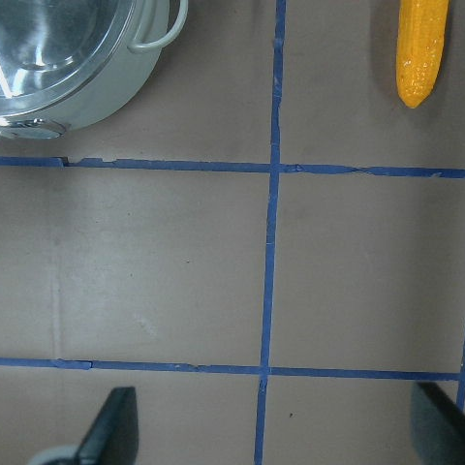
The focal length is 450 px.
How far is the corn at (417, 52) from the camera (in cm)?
41.9
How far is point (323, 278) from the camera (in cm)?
51.3
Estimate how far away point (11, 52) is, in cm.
41.1
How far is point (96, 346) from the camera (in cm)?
53.2
